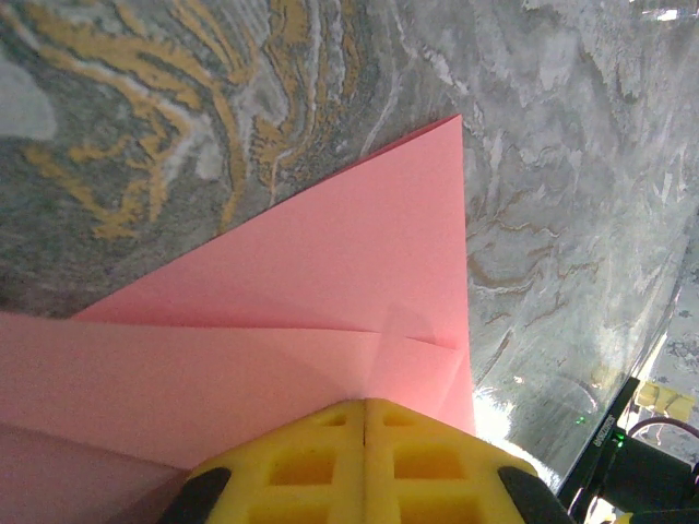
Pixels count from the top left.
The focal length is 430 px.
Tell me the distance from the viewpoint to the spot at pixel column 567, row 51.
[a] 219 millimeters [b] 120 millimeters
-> b
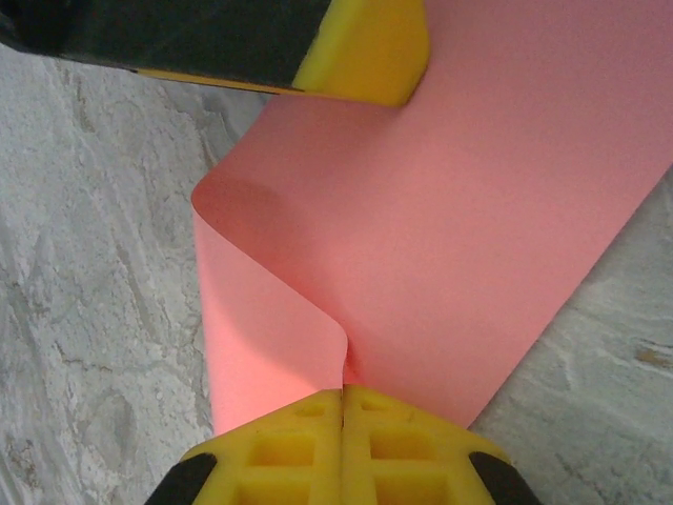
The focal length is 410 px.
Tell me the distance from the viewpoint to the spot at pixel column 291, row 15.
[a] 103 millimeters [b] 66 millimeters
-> b
